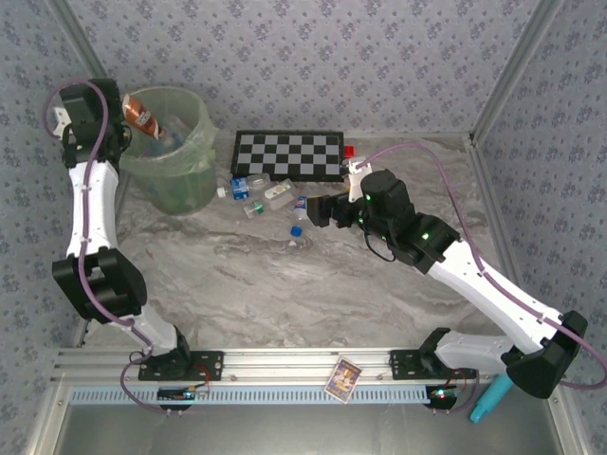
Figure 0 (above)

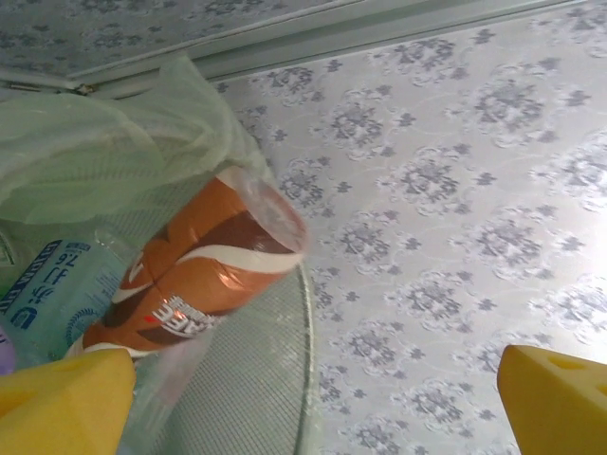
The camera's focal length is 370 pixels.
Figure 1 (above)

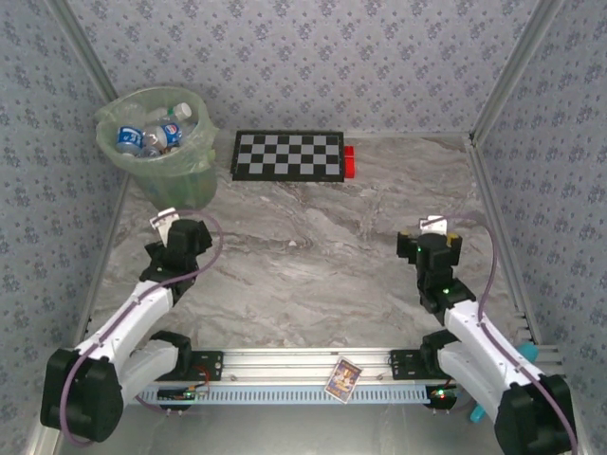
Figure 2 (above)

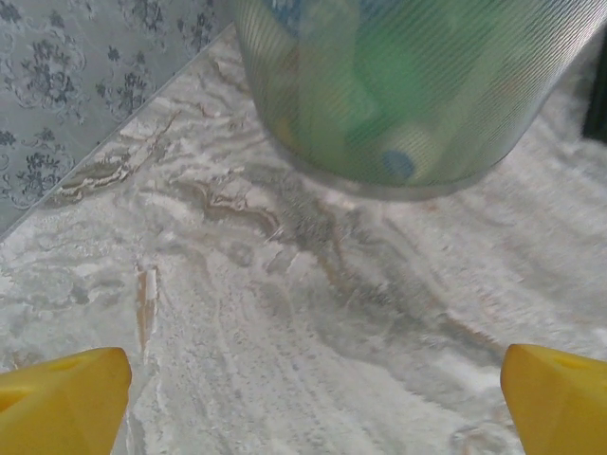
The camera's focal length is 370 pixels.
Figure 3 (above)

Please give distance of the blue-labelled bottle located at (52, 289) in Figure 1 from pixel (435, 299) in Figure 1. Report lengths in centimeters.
About 31.7 cm
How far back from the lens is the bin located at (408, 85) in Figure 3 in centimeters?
About 17.5 cm
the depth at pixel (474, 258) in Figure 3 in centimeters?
About 23.3 cm
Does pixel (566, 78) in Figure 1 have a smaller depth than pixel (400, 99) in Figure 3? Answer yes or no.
No
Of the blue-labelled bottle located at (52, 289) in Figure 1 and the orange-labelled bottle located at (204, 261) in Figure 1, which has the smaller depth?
The orange-labelled bottle
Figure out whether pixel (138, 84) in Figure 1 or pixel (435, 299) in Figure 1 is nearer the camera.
Pixel (435, 299) in Figure 1
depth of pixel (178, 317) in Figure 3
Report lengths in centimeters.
About 21.6 cm
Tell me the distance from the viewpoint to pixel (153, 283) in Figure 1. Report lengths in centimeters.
About 17.2 cm
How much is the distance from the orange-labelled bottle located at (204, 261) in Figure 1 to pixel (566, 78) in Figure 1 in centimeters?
About 30.3 cm
